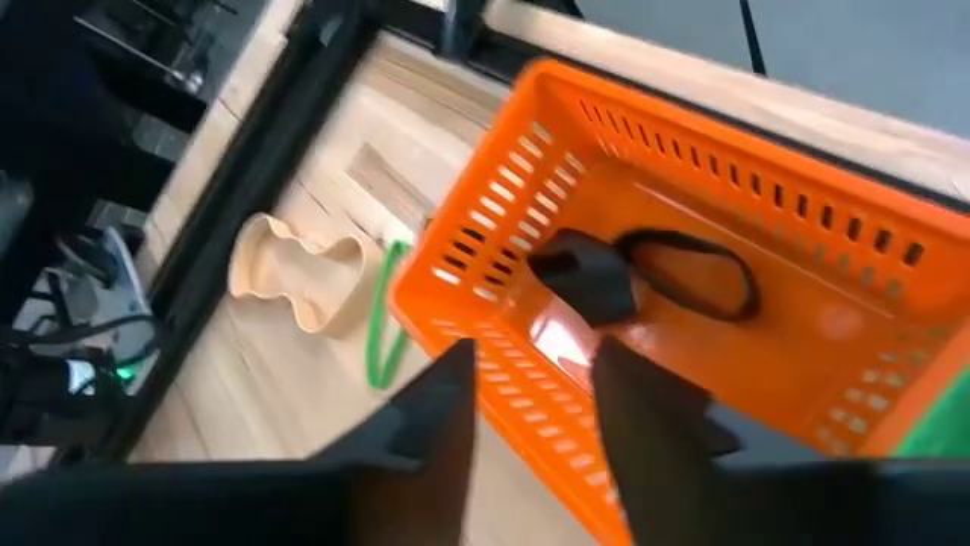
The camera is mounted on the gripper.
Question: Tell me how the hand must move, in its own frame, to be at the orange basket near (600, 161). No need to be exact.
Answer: Right: 4 cm, up: 3 cm and forward: 12 cm.

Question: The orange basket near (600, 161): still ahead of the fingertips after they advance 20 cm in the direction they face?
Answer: No.

